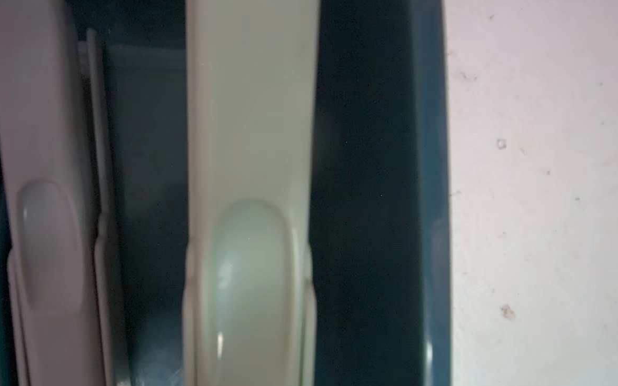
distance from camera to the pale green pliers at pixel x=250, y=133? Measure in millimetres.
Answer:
61 millimetres from the camera.
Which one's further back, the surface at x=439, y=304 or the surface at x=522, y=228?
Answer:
The surface at x=522, y=228 is the farther one.
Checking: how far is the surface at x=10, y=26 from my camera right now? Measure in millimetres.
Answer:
I'd estimate 84 millimetres.
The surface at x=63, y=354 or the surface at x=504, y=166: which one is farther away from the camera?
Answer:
The more distant is the surface at x=504, y=166.
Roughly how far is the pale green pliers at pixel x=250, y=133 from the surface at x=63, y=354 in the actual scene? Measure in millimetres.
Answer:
Roughly 81 millimetres in a straight line.
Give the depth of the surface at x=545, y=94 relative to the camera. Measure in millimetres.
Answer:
It's about 179 millimetres away.
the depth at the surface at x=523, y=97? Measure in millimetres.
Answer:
Maybe 175 millimetres.
